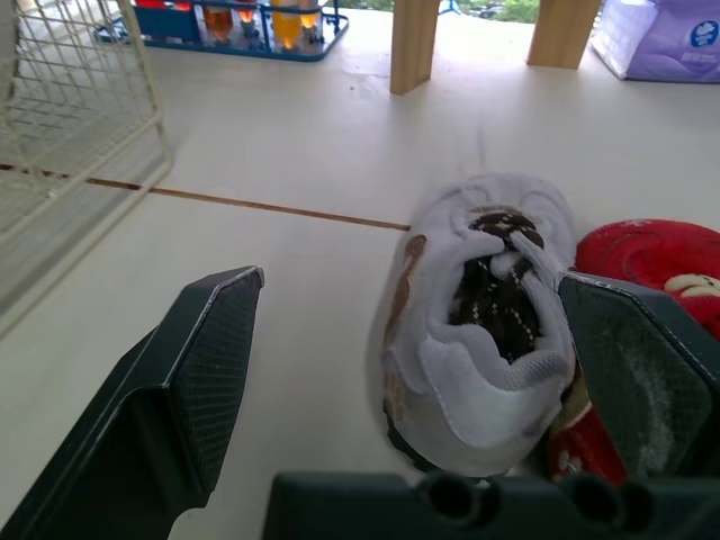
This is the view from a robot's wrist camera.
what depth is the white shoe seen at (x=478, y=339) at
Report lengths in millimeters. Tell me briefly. I'd estimate 126 millimetres.
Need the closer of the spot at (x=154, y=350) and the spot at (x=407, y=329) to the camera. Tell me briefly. The spot at (x=154, y=350) is the nearer one.
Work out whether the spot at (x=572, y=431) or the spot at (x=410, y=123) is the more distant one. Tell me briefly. My answer is the spot at (x=410, y=123).
